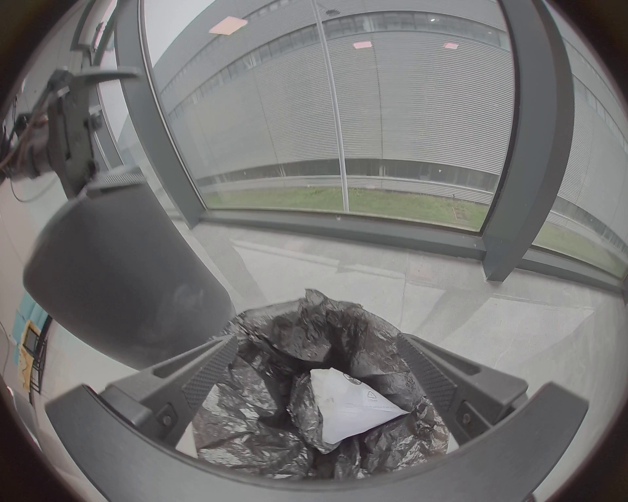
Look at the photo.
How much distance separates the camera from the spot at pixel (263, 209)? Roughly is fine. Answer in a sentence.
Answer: The distance from the camera to the spot at pixel (263, 209) is 0.80 m.
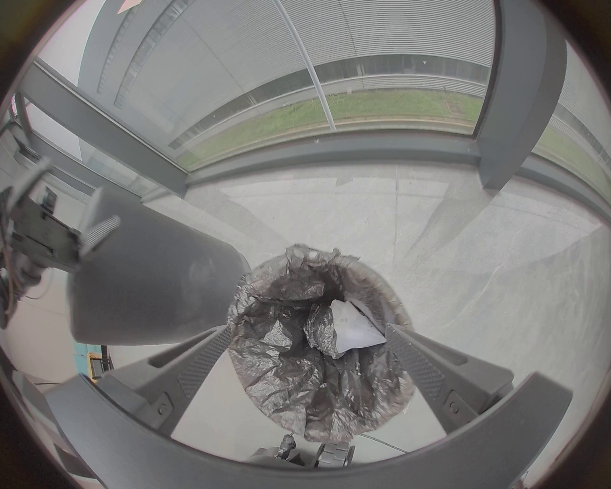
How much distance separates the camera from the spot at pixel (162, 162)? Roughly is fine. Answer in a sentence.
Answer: The distance from the camera to the spot at pixel (162, 162) is 0.73 m.
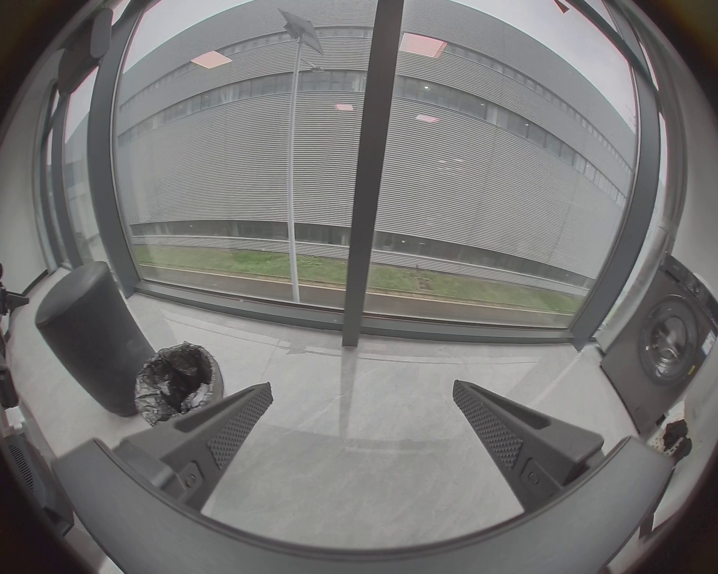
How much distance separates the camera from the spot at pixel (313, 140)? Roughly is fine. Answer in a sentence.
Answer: The distance from the camera to the spot at pixel (313, 140) is 0.54 m.
